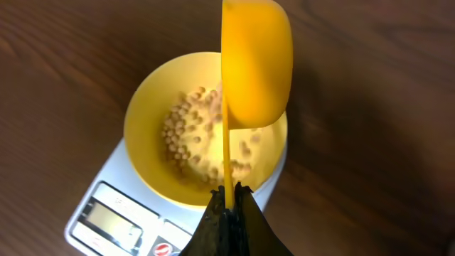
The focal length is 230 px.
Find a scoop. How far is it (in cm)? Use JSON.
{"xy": [257, 38], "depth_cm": 9.4}
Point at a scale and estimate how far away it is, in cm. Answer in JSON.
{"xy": [125, 222], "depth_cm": 20.8}
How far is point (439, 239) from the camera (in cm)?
22.0
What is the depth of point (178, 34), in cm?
29.8
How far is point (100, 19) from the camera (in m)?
0.31
